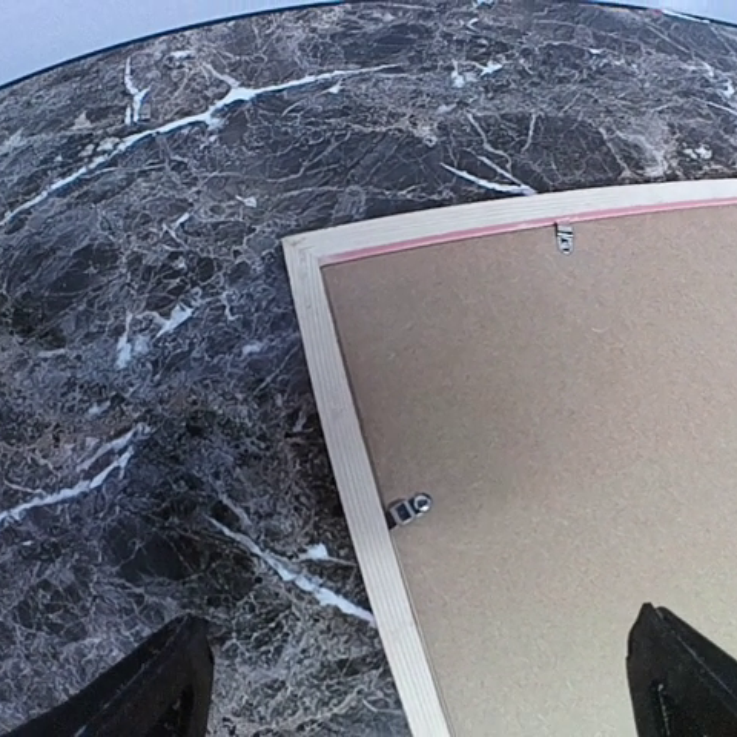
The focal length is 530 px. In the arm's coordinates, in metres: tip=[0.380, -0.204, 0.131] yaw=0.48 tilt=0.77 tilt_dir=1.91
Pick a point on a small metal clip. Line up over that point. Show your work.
Small metal clip: at (407, 510)
Spot straight below the gripper: (385, 602)
Error right in the image: about 0.009 m
Error up in the image: about 0.036 m
Image right, in the arm's axes = (cos(yaw), sin(yaw)) = (cos(0.48), sin(0.48)) = (0.887, 0.462)
Image up, in the arm's axes = (-sin(yaw), cos(yaw)) = (-0.462, 0.887)
Move = error right * image right + error up * image up = 0.009 * (0.887, 0.462) + 0.036 * (-0.462, 0.887) = (-0.009, 0.036) m
Goal = tip + move = (0.380, -0.204) + (-0.009, 0.036) = (0.371, -0.168) m
Length of the move = sqrt((-0.009)^2 + 0.036^2) = 0.037 m
Lined up before the move (within 0.02 m)? 0.037 >= 0.02, so no
